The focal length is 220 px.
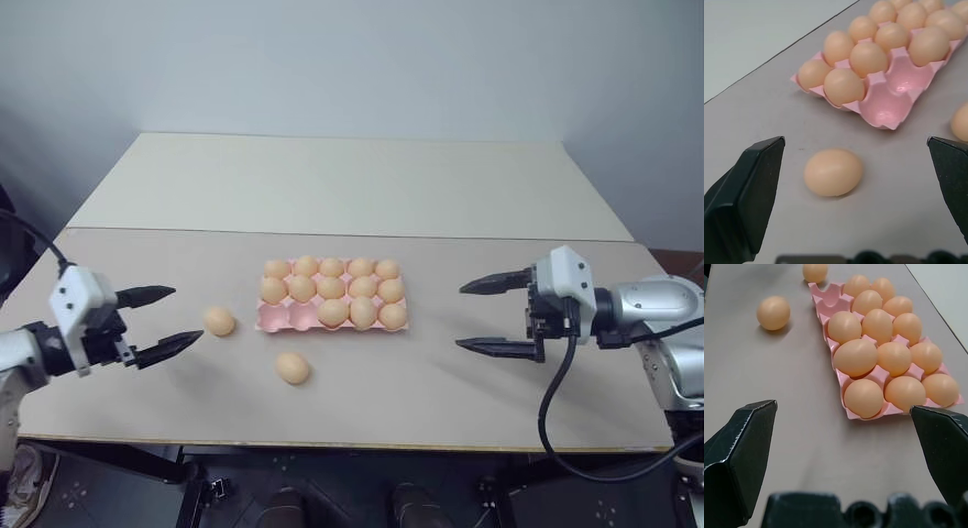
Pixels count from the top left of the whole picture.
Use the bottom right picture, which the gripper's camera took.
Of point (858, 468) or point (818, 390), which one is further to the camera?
point (818, 390)

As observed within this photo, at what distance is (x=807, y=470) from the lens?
19.4 centimetres

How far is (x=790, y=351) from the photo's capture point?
0.900 feet

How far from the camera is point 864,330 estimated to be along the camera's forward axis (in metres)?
0.27

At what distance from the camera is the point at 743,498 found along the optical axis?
0.06 meters

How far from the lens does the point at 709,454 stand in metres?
0.06

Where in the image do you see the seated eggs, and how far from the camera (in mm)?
[876,324], 265 mm

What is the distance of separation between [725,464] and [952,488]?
0.236 ft

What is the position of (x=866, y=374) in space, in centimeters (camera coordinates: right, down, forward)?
(3.4, -2.3, 23.9)

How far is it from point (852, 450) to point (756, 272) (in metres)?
0.34

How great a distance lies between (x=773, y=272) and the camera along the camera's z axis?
1.223ft

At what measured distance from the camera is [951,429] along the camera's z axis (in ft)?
0.24

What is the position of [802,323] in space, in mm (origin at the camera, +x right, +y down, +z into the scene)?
(-48, -104, 309)

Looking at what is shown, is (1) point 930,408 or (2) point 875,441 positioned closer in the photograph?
(1) point 930,408

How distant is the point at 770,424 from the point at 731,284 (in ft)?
1.10

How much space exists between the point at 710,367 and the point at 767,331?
0.09m

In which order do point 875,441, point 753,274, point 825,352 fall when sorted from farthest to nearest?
1. point 753,274
2. point 825,352
3. point 875,441

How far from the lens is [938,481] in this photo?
8.2 centimetres
